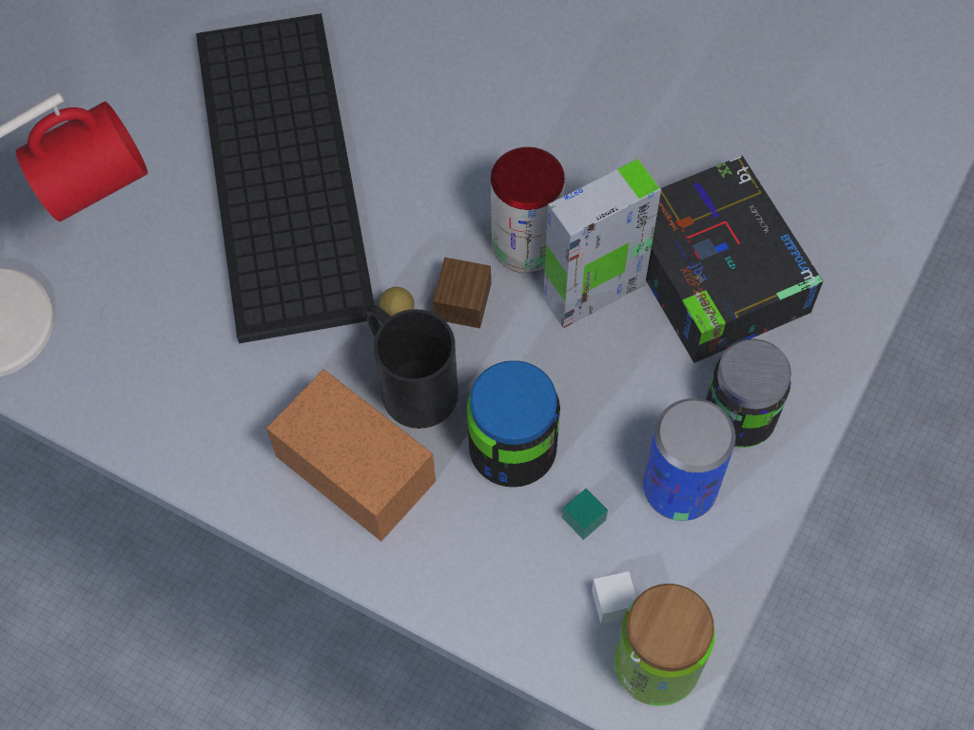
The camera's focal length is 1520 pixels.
Depth of the box at pixel 352,454 from the viewer in m? Tell me briefly. 1.30 m or so.
How far back from the lens is the keyboard at pixel 282,180 in m? Tell me briefly. Roughly 1.48 m.
Camera distance of the mug at pixel 415,356 in m? Tell me briefly. That's 1.40 m.
